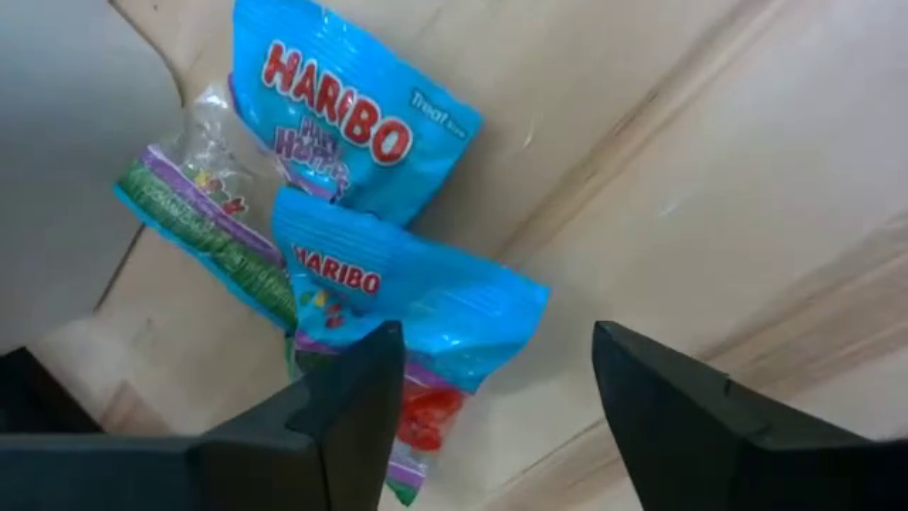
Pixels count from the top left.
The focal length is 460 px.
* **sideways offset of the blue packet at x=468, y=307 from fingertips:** Left 7mm
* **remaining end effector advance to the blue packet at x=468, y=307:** 10mm
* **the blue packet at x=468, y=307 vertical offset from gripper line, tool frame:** Up 4mm
